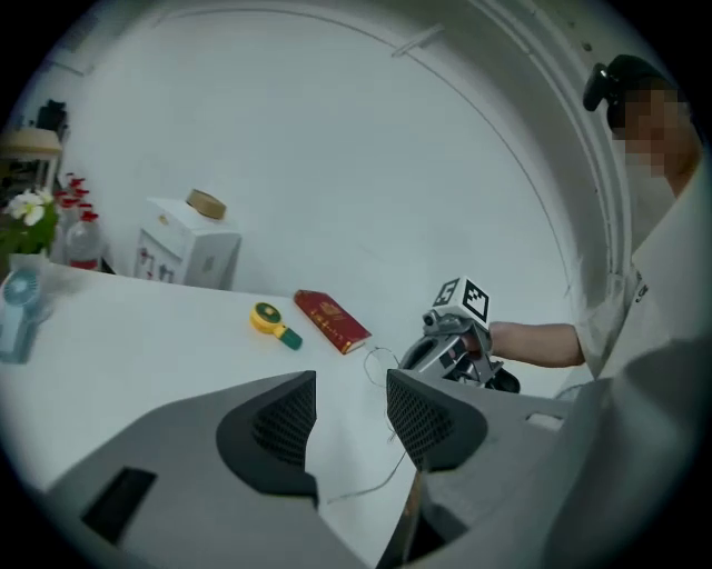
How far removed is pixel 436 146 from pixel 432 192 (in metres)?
0.26

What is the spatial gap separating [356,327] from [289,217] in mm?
535

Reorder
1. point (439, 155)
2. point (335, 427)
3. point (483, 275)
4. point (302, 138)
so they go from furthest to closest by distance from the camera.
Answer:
point (483, 275)
point (439, 155)
point (302, 138)
point (335, 427)

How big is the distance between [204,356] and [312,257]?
56.7 cm

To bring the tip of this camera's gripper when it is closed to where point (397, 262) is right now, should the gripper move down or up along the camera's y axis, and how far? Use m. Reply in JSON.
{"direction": "up", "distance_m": 0.166}

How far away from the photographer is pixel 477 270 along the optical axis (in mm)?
845

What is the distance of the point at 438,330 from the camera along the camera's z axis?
9.84 inches

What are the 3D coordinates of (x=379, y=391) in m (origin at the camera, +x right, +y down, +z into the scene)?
(0.068, 0.296, 0.426)

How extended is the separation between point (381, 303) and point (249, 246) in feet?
2.21

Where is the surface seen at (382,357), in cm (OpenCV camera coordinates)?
(15.1, 40.4, 91.3)

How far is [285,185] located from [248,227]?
9.63 inches

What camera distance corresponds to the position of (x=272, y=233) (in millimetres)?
672

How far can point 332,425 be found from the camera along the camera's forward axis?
0.26m

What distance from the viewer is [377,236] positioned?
730 millimetres

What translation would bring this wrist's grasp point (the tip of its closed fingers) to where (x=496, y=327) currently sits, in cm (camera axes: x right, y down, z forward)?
(23.5, 1.7, 12.6)

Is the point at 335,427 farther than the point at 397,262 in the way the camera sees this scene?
No

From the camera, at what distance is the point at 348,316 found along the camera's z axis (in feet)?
2.23

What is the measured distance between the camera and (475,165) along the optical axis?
0.68 meters

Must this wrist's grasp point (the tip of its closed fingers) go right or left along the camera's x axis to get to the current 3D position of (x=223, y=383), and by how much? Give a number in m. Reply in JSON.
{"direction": "left", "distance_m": 0.216}

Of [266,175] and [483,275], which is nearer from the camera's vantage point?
[266,175]

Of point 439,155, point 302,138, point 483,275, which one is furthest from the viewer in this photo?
point 483,275

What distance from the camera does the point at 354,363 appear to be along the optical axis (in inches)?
19.04

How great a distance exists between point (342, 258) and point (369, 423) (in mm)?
613

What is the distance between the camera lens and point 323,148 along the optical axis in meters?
0.59

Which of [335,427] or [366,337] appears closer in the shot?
[335,427]

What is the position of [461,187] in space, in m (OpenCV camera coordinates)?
(0.541, -0.513, 0.709)

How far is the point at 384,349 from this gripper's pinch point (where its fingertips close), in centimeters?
85.8
